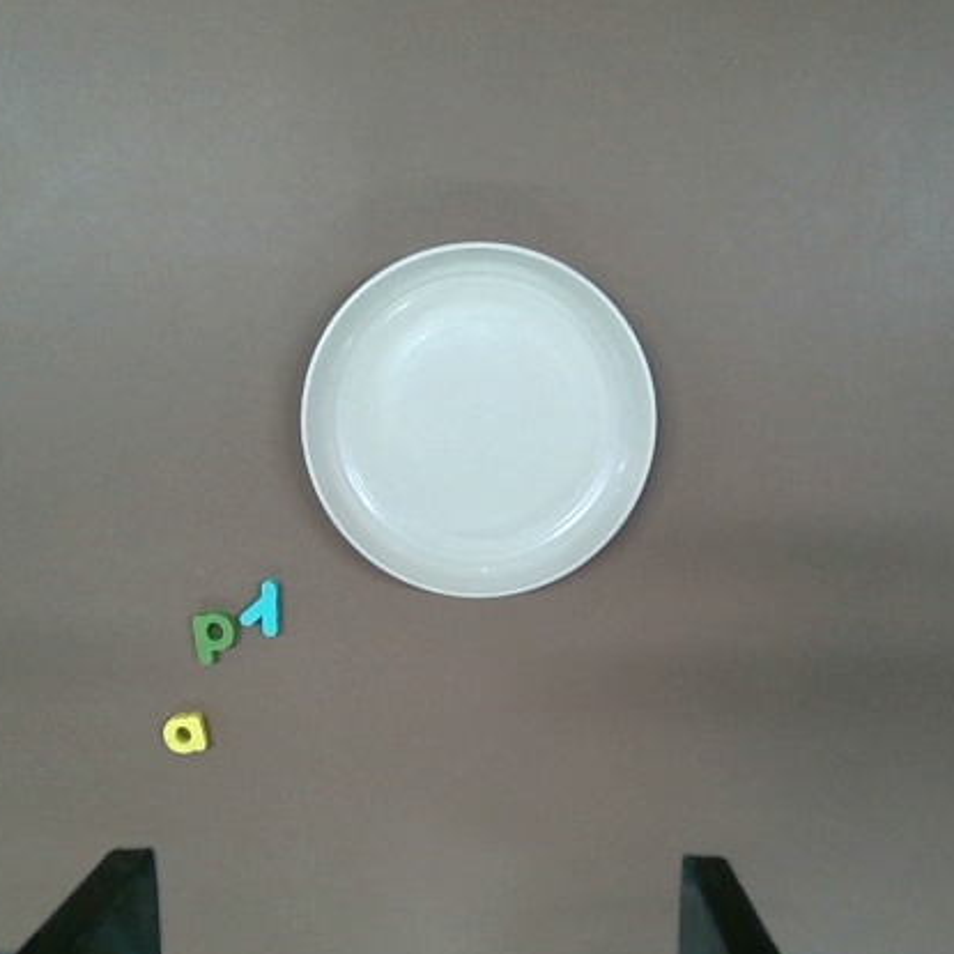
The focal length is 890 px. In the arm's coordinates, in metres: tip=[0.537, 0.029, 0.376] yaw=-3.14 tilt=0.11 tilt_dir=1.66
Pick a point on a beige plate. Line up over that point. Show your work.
Beige plate: at (477, 419)
Going straight down, the gripper lands at: (455, 508)
Gap right in the image ≈ 0.014 m
Gap up in the image ≈ 0.053 m
Image right, in the arm's axes = (cos(yaw), sin(yaw)) = (cos(-3.14), sin(-3.14)) = (-1.000, -0.002)
Image up, in the arm's axes = (-sin(yaw), cos(yaw)) = (0.002, -1.000)
Move = gap right × image right + gap up × image up = 0.014 × (-1.000, -0.002) + 0.053 × (0.002, -1.000) = (-0.014, -0.053) m
New position = tip + move = (0.537, 0.029) + (-0.014, -0.053) = (0.523, -0.024) m
Length of the move = √((-0.014)² + (-0.053)²) = 0.055 m
Already lined up (within 0.02 m)? 0.055 ≥ 0.02, so no
